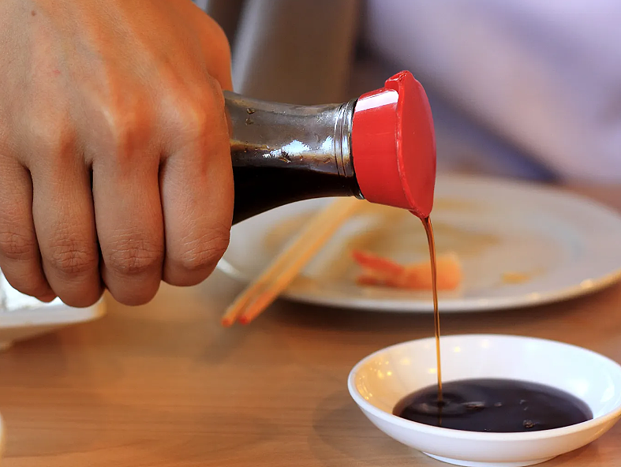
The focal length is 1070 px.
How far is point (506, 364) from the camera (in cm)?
36.3
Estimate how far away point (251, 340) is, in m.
0.423
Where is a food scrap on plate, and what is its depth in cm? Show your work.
Pixel: (408, 272)
Edges: (362, 270), (461, 275)
Apparent size = sqrt((461 - 362)^2 + (275 - 270)^2) = 99 px
Real size ≈ 4.3 cm
Distance from the camera = focal length * real size / apparent size = 1070 * 4.3 / 99 = 46.5 cm
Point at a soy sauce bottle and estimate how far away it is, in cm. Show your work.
Pixel: (335, 150)
Edges: (231, 156), (435, 143)
Apparent size = sqrt((435 - 231)^2 + (156 - 143)^2) = 204 px
Real size ≈ 6.3 cm
Distance from the camera = focal length * real size / apparent size = 1070 * 6.3 / 204 = 33.0 cm
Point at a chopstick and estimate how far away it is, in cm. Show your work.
Pixel: (289, 262)
Edges: (226, 325), (353, 199)
Apparent size = sqrt((353 - 226)^2 + (325 - 199)^2) = 179 px
Real size ≈ 7.7 cm
Distance from the camera = focal length * real size / apparent size = 1070 * 7.7 / 179 = 46.0 cm
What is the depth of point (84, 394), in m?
0.381
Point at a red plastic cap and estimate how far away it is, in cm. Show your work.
Pixel: (395, 145)
Edges: (390, 79), (400, 207)
Apparent size = sqrt((400 - 390)^2 + (207 - 79)^2) = 128 px
Real size ≈ 3.8 cm
Distance from the camera = focal length * real size / apparent size = 1070 * 3.8 / 128 = 31.8 cm
